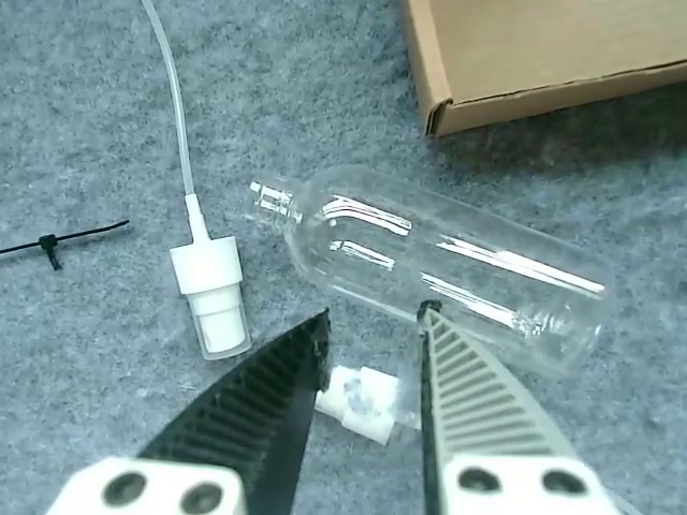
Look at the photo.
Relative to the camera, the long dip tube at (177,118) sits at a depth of 7.0 in.
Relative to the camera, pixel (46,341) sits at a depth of 7.6 in.
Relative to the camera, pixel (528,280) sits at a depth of 6.7 in.
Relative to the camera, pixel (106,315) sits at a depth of 7.5 in.
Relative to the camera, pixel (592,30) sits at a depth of 6.3 in.
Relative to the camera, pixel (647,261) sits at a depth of 6.5 in.
